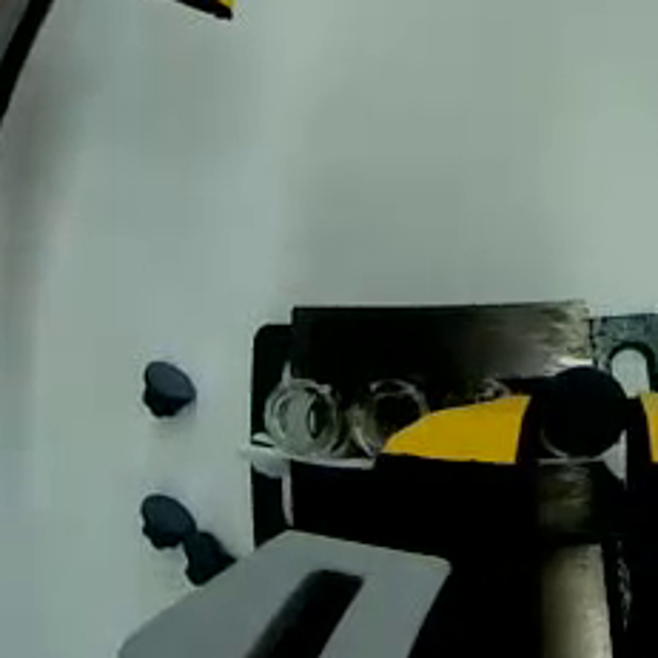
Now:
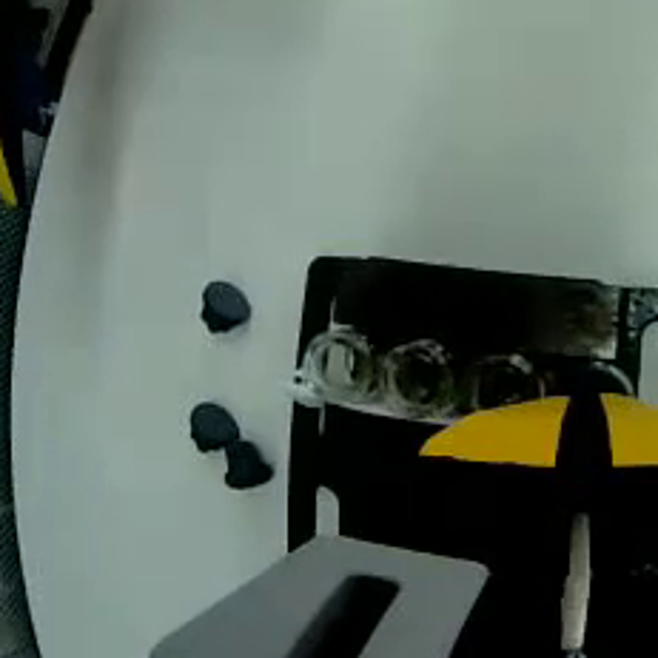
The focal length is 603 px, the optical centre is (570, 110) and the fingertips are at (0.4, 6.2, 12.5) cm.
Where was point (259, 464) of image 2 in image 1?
[221, 555]
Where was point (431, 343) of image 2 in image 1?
[401, 383]
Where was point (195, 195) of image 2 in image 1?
[127, 274]
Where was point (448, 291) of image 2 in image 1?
[412, 331]
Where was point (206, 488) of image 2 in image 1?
[165, 587]
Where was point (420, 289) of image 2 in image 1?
[380, 334]
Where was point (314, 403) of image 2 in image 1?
[275, 469]
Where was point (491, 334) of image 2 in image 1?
[463, 367]
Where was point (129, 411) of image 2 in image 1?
[74, 516]
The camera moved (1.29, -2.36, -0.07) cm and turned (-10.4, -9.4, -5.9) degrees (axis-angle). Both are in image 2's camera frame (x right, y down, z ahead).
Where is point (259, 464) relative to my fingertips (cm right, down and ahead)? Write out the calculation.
Same point in image 1: (221, 555)
Lens distortion: too large to triangulate
Depth by eye ~ 16.8 cm
Right of the camera ~ -11.1 cm
Down from the camera ~ 12.7 cm
Offset = (right, down, depth) - fingertips = (-11.1, 12.7, 16.8) - (0.4, 6.2, 12.5) = (-11.5, 6.5, 4.3) cm
Would closing now pinch that exact spot? no
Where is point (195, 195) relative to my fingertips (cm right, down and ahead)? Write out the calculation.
Same point in image 1: (127, 274)
Lens distortion: too large to triangulate
Depth by eye ~ 21.4 cm
Right of the camera ~ -15.6 cm
Down from the camera ~ 3.5 cm
Offset = (right, down, depth) - fingertips = (-15.6, 3.5, 21.4) - (0.4, 6.2, 12.5) = (-16.0, -2.7, 8.9) cm
Would closing now pinch that exact spot? no
